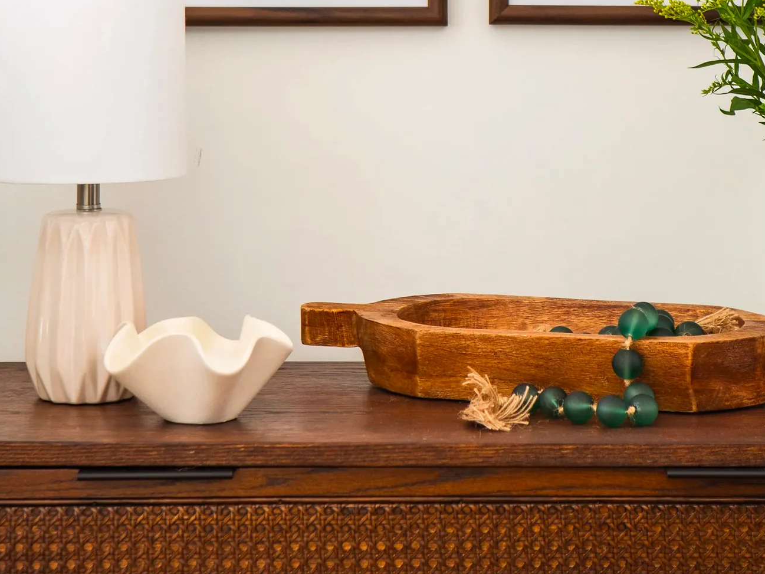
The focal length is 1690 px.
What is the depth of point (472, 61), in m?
1.680
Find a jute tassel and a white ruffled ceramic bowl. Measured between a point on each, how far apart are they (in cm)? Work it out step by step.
Jute tassel: at (493, 404), depth ≈ 137.3 cm
White ruffled ceramic bowl: at (196, 367), depth ≈ 135.2 cm
Gap in the image plane ≈ 24.0 cm
Depth gap = 137.3 - 135.2 = 2.1 cm
Straight-line distance = √(gap in the image plane² + depth gap²) = √(24.0² + 2.1²) = 24.1 cm
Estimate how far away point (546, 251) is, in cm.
170.3
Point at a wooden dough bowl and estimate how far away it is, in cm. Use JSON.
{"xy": [565, 356], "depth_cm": 140.9}
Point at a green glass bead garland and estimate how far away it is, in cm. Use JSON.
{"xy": [621, 368], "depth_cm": 138.0}
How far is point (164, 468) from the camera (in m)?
1.335
